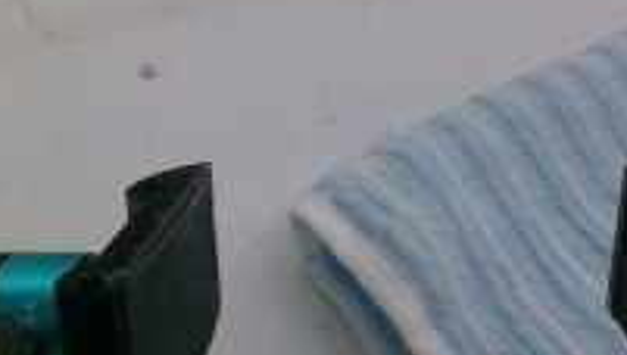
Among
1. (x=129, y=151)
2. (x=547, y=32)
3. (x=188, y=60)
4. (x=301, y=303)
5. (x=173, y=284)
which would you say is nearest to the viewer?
(x=173, y=284)

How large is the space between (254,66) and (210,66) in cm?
1.4

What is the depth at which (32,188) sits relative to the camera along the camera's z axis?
0.594 ft

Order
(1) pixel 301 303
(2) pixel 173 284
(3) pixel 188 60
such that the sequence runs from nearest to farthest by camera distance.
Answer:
(2) pixel 173 284 < (1) pixel 301 303 < (3) pixel 188 60

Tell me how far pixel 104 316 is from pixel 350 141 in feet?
0.457

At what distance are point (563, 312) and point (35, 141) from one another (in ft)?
0.491

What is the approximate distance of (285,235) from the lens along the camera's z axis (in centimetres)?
18.0

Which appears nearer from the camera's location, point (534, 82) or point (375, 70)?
point (534, 82)

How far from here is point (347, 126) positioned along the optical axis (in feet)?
0.684

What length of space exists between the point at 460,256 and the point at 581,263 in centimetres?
3.9

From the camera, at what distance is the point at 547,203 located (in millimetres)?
193

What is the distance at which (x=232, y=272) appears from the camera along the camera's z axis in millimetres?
170

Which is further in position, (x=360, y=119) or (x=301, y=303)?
(x=360, y=119)

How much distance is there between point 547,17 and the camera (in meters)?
0.259

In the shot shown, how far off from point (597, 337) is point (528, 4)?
145 millimetres

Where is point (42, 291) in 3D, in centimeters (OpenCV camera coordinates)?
(-3.0, 1.3, 7.8)

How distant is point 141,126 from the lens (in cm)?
20.0

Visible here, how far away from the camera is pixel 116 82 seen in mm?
210

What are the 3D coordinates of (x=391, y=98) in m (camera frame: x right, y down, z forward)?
(0.025, -0.026, 0.218)

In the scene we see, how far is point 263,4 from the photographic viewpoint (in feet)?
0.801

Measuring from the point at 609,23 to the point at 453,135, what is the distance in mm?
119

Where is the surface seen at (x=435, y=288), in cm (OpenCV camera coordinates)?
(3.0, 2.7, 16.3)

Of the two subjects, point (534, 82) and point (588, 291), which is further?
point (534, 82)
